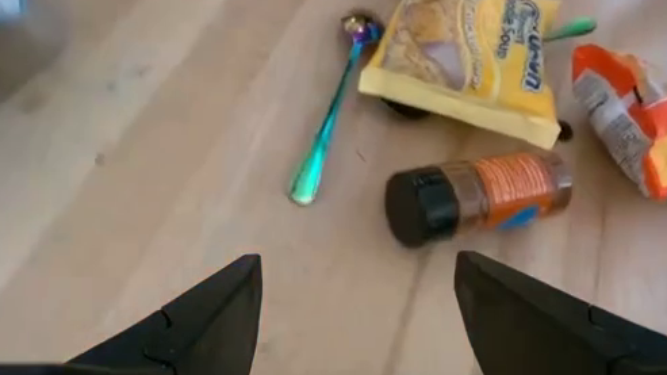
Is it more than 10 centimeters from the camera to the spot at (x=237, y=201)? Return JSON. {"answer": true}
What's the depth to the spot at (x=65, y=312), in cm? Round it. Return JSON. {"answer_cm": 20}
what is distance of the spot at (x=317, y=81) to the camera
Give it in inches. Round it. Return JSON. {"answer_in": 12}
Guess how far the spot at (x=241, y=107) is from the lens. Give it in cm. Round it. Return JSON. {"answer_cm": 27}
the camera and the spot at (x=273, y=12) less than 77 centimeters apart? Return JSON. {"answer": true}
